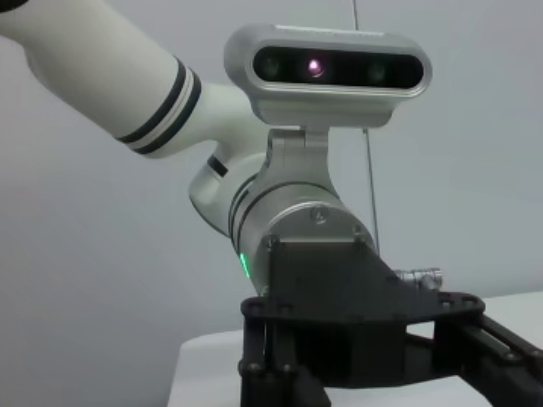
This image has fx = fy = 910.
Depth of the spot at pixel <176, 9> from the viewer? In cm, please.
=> 82.4
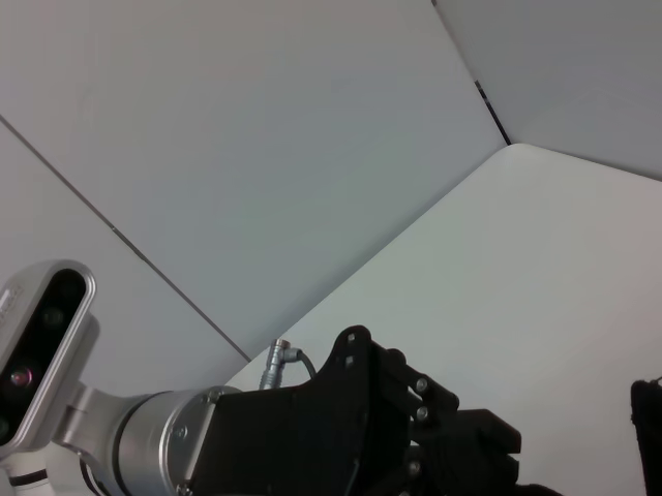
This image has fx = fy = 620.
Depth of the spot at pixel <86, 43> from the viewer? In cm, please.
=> 56.6
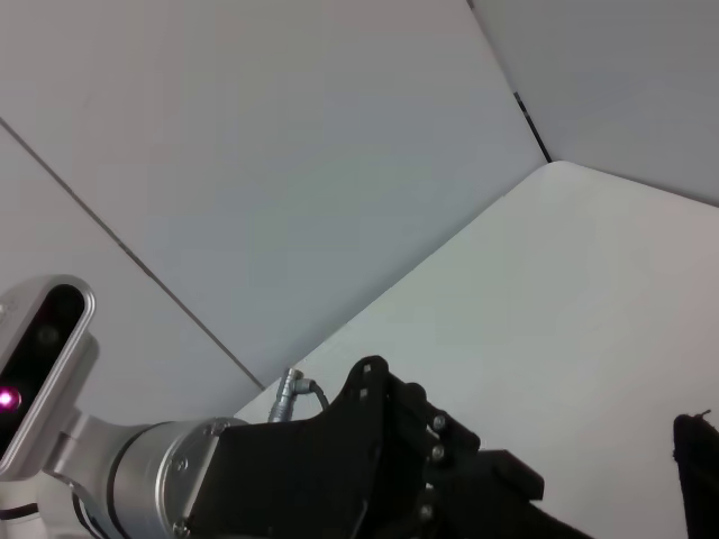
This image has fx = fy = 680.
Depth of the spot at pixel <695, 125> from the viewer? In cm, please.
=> 51.7
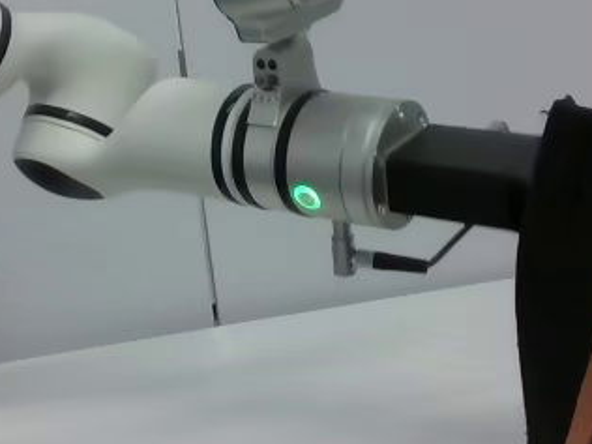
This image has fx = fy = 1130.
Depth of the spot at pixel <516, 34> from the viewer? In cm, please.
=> 89.0
